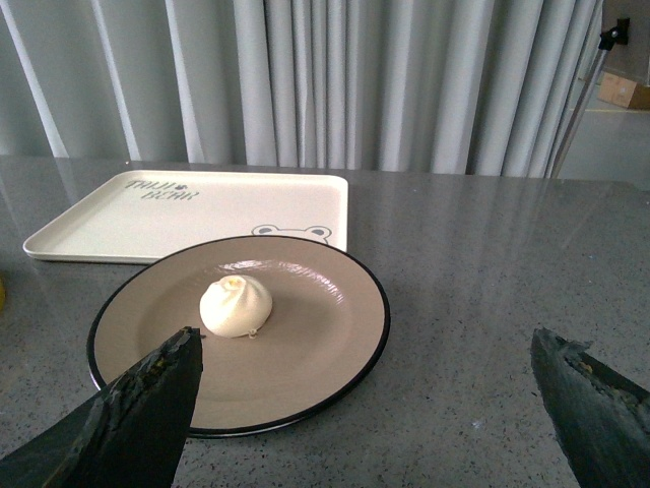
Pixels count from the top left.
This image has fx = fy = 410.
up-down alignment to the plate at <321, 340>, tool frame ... down by 14.8 cm
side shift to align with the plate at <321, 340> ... left by 1.2 cm
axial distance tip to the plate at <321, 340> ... 16.0 cm
